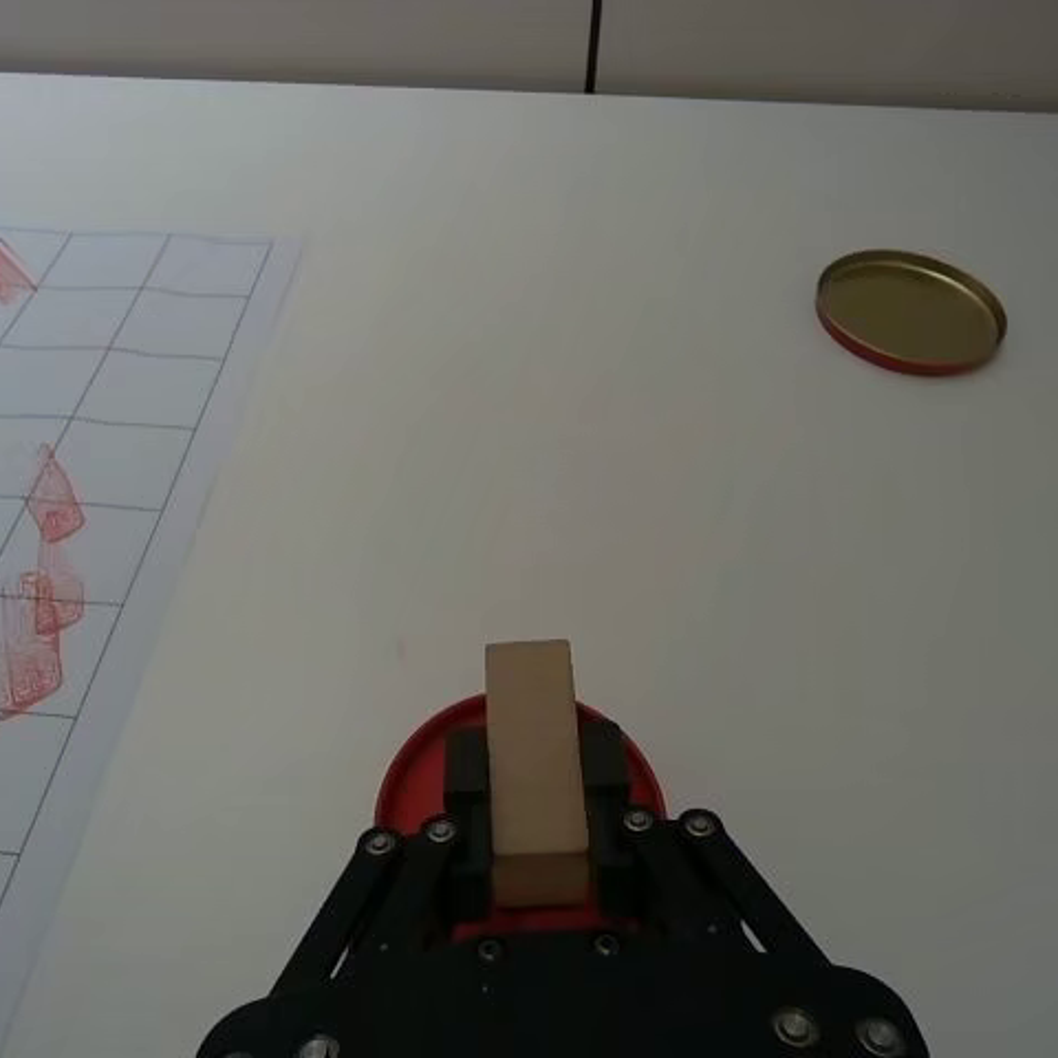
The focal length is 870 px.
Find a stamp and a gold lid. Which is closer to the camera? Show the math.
Stamp: at (530, 695), depth ≈ 16.8 cm
Gold lid: at (911, 309), depth ≈ 30.6 cm
Compare the depths: 16.8 < 30.6
Closer: stamp
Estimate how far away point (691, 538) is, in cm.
25.0
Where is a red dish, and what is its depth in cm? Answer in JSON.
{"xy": [408, 763], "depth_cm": 19.6}
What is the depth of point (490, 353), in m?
0.292
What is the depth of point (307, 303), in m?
0.304
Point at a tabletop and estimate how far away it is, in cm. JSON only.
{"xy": [691, 508], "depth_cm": 25.6}
